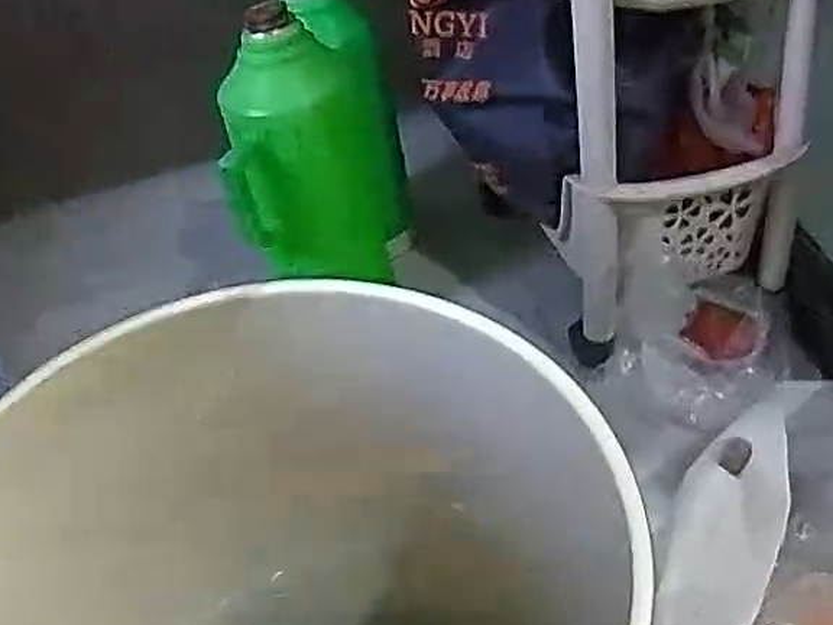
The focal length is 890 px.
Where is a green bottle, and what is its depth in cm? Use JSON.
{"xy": [304, 164], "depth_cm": 80.7}
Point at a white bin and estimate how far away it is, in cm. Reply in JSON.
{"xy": [313, 470], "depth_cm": 31.4}
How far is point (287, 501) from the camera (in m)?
0.325
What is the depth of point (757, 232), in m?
0.815
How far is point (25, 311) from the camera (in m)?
1.081
